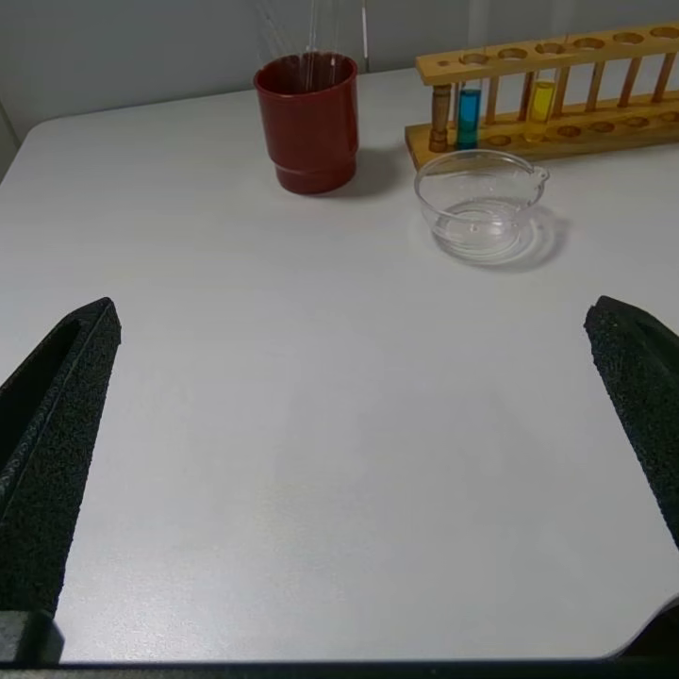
the dark red cup seen at column 308, row 119 max extent	11.1 centimetres
the dark red cup seen at column 308, row 119 distance from viewpoint	45.8 centimetres
estimated width of the dark red cup seen at column 308, row 119	7.4 centimetres
